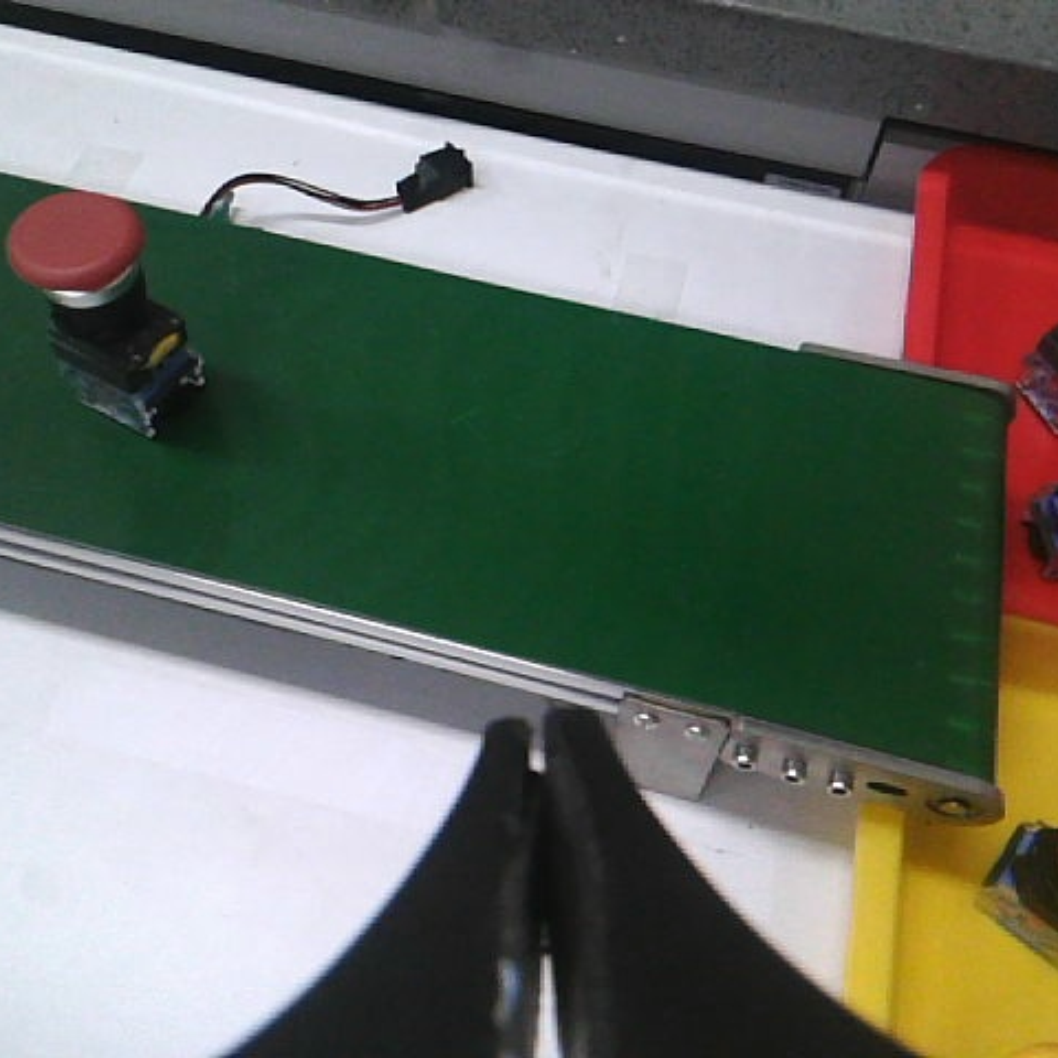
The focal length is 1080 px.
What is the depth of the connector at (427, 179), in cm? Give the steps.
True span ≈ 3.9 cm
Opposite edges: (399, 194), (468, 160)
Span in the image = √((468 − 399)² + (194 − 160)²) = 77 px
Depth = focal length × true span ÷ span in the image = 1080 × 3.9 ÷ 77 = 54.7 cm
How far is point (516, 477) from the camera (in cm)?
36.6
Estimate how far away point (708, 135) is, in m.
0.556
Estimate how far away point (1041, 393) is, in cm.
46.7
